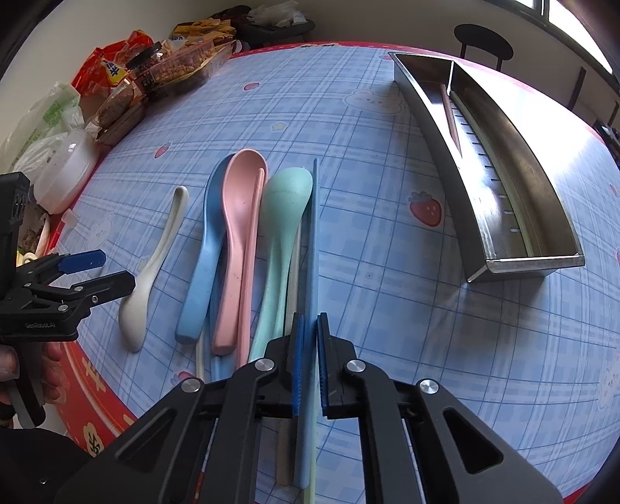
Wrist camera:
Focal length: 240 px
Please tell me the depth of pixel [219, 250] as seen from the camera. Approximately 6.0 inches
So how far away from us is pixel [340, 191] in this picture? Approximately 6.8 inches
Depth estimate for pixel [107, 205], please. Approximately 9.7 inches
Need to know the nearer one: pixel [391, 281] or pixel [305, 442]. Pixel [305, 442]
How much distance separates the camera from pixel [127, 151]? Approximately 11.8 inches
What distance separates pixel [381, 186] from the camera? Approximately 6.6 inches
